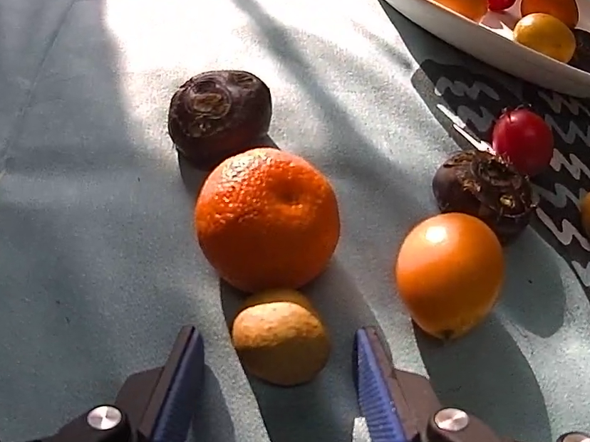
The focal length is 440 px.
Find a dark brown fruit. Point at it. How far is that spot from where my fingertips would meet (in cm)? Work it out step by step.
Where the fingertips would meet: pixel (275, 338), depth ≈ 13.1 cm
Dark brown fruit: pixel (220, 114), depth ≈ 16.1 cm
Ahead = object depth − fingertip depth = 16.1 − 13.1 = 3.0 cm
Right of the fingertips ≈ -2.1 cm
Down from the fingertips ≈ -7.6 cm
Total distance = √(ahead² + right² + down²) = √(3.0² + (-2.1)² + (-7.6)²) = 8.4 cm
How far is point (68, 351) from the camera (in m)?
0.120
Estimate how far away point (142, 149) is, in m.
0.171
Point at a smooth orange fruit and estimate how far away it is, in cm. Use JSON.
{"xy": [449, 272], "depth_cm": 11.8}
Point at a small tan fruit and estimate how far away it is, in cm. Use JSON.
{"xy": [280, 337], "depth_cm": 10.9}
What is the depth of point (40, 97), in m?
0.185
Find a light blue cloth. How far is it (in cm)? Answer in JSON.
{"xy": [48, 215], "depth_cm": 14.9}
